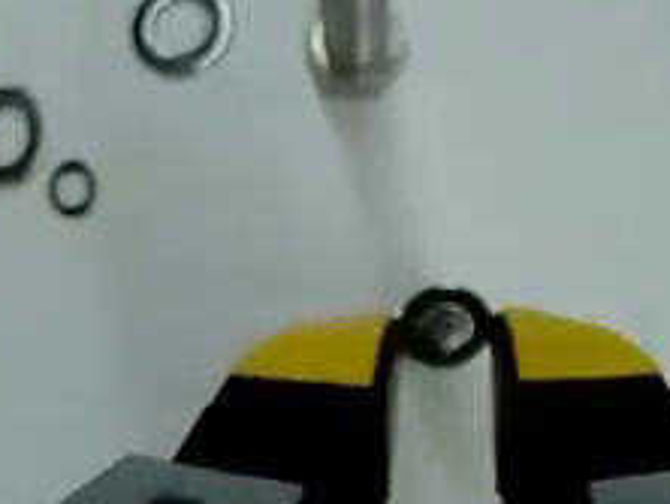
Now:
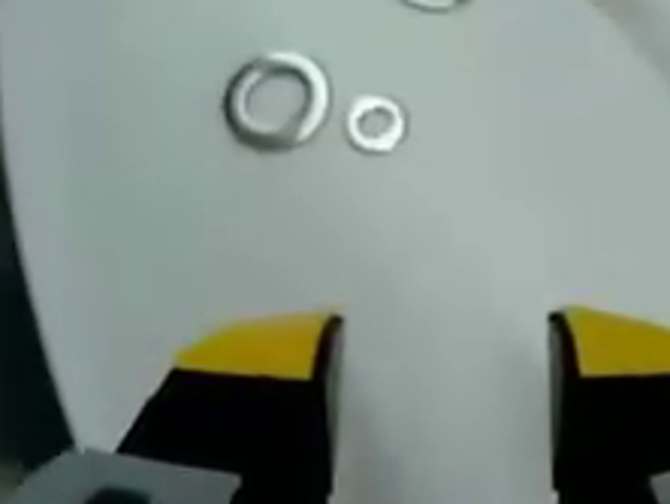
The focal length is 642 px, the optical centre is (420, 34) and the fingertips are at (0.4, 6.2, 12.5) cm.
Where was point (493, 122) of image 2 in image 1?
[174, 218]
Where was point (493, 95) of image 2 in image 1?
[184, 188]
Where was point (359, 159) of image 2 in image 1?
[58, 217]
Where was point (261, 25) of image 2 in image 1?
[16, 48]
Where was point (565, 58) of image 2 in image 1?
[269, 168]
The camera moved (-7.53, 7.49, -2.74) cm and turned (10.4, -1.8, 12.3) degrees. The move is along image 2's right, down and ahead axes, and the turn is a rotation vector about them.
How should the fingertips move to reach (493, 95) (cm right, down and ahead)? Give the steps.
Same point in image 1: (184, 188)
Lens distortion: large, but it mostly cancels out here
Without the rotation = (184, 188) rotated by (-10.4, 1.8, -12.3) degrees = (244, 364)
Parallax in y = 364 - 95 = 269 px
Pixels from centre = 364 - 34 = 330 px
Depth = (focal length * move down - pixels from centre * move ahead) / parallax = (642 * 7.49 - 330 * (-2.74)) / 269 = (4808.58 - (-904.2)) / 269 = 5712.78 / 269 = 21.2 cm
Right of the camera = (x - centre x) * depth / focal length = (493 - 420) * 21.2 / 642 = 2.4 cm
Down from the camera = (y - centre y) * depth / focal length = (95 - 34) * 21.2 / 642 = 2.0 cm
From the fingertips = (right, down, depth) - fingertips = (2.4, 2.0, 21.2) - (0.4, 6.2, 12.5) = (2.0, -4.2, 8.7) cm
Is that point where the fingertips would close? no
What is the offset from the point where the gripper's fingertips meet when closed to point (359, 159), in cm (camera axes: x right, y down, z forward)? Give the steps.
Same point in image 1: (58, 217)
Lens distortion: too large to triangulate
Depth by eye ~ 19.2 cm
Right of the camera = (x - centre x) * depth / focal length = (359 - 420) * 19.2 / 642 = -1.8 cm
Down from the camera = (y - centre y) * depth / focal length = (159 - 34) * 19.2 / 642 = 3.7 cm
From the fingertips = (right, down, depth) - fingertips = (-1.8, 3.7, 19.2) - (0.4, 6.2, 12.5) = (-2.2, -2.5, 6.7) cm
Is that point where the fingertips would close? no
